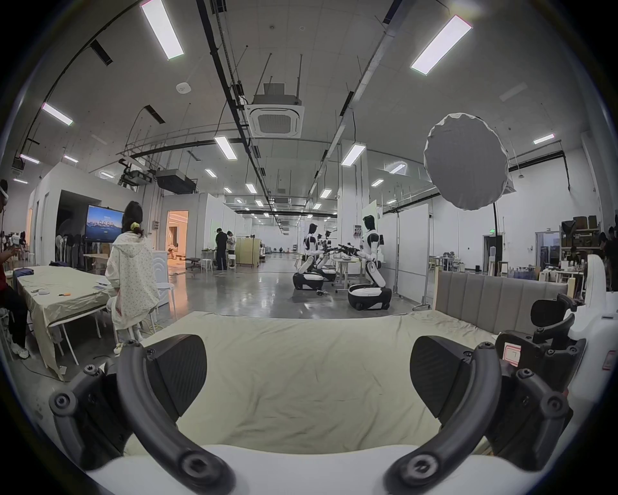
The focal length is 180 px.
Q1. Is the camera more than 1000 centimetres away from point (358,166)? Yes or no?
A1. No.

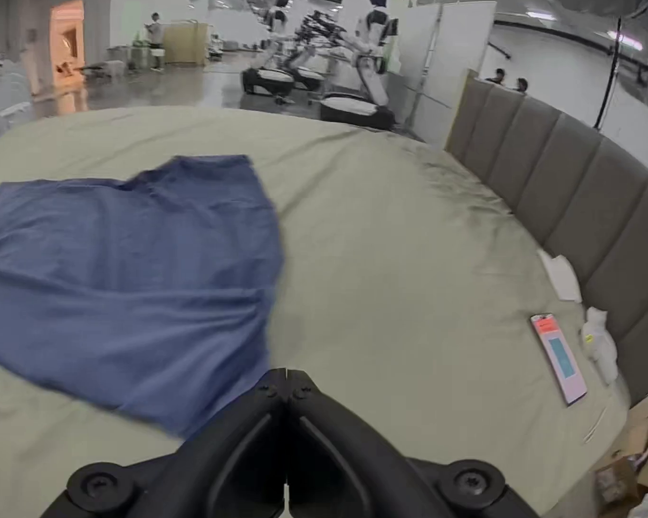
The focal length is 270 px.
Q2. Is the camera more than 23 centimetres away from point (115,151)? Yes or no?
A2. Yes.

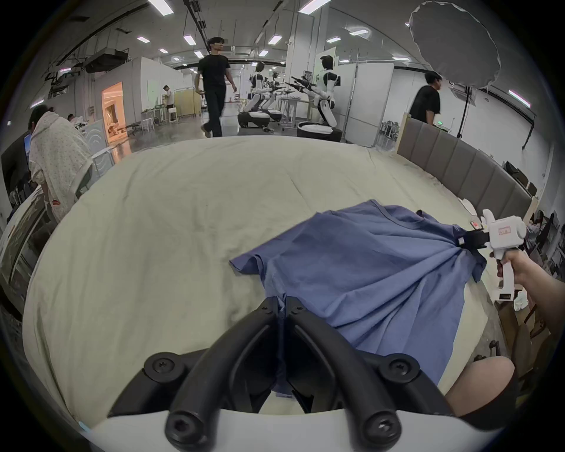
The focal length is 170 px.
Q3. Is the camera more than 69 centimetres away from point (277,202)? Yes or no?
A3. No.

